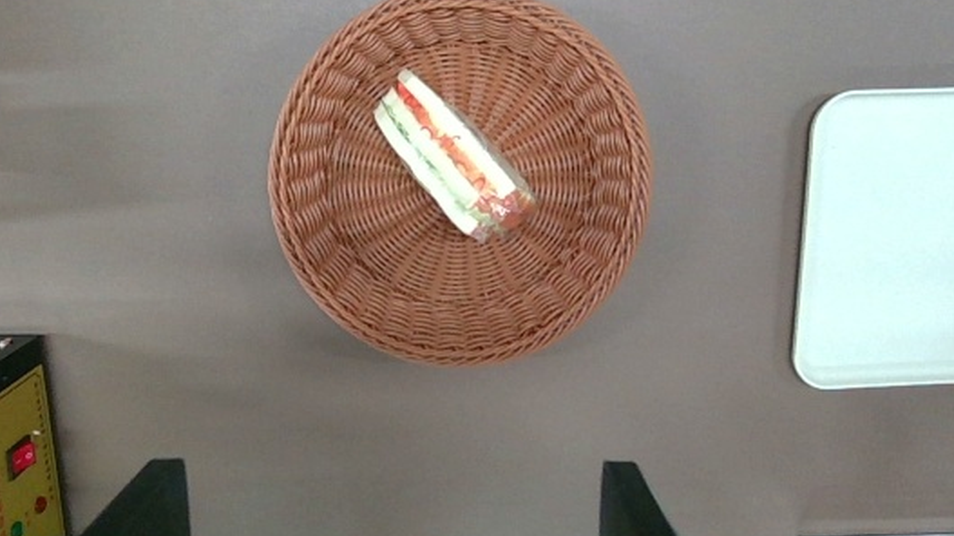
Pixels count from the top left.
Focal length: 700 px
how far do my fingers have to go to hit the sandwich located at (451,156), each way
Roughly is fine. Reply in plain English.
It needs 1 cm right, 6 cm up and 33 cm forward.

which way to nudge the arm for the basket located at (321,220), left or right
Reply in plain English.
Left, no doubt.

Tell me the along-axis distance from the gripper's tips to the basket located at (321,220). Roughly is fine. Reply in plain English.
42 cm or so.

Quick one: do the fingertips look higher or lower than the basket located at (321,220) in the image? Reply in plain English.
The fingertips are lower in the image.

